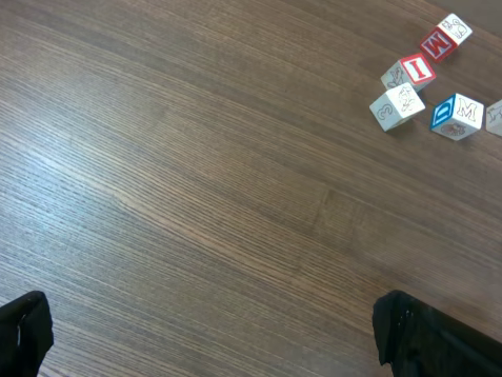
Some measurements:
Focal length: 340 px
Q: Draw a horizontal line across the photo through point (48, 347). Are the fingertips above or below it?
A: The fingertips appear above point (48, 347) in the photo.
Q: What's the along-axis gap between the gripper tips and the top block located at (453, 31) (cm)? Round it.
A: The remaining forward travel before the fingers are even with the top block located at (453, 31) is 32 cm.
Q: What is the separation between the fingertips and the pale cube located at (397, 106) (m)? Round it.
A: The pale cube located at (397, 106) lies roughly 0.30 m from the fingertips.
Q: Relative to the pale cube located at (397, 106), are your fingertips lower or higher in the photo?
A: The fingertips are lower in the photo.
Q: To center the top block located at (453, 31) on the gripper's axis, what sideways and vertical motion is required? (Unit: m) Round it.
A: The in-plane displacement from the gripper axis to the top block located at (453, 31) amounts to 0.25 m right and 0.06 m up.
